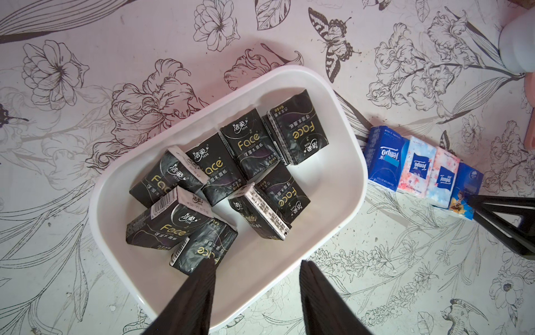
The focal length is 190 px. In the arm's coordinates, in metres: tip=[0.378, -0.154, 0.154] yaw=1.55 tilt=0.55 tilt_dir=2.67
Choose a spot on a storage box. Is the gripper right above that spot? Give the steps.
Storage box: pixel (351, 173)
Going straight down, the gripper lands at: (229, 211)
Offset right in the picture ≈ 0.132 m
Offset up in the picture ≈ 0.044 m
Picture right, in the arm's axes = (cos(yaw), sin(yaw)) = (cos(1.55), sin(1.55)) = (0.021, 1.000)
Picture up, in the arm's axes = (-sin(yaw), cos(yaw)) = (-1.000, 0.021)
Move = offset right * picture right + offset up * picture up = 0.132 * (0.021, 1.000) + 0.044 * (-1.000, 0.021) = (-0.041, 0.133) m
New position = tip + move = (0.378, -0.154) + (-0.041, 0.133) = (0.337, -0.021) m
Length of the move = sqrt((-0.041)^2 + 0.133^2) = 0.139 m
Lined up (within 0.02 m)? 0.139 >= 0.02, so no
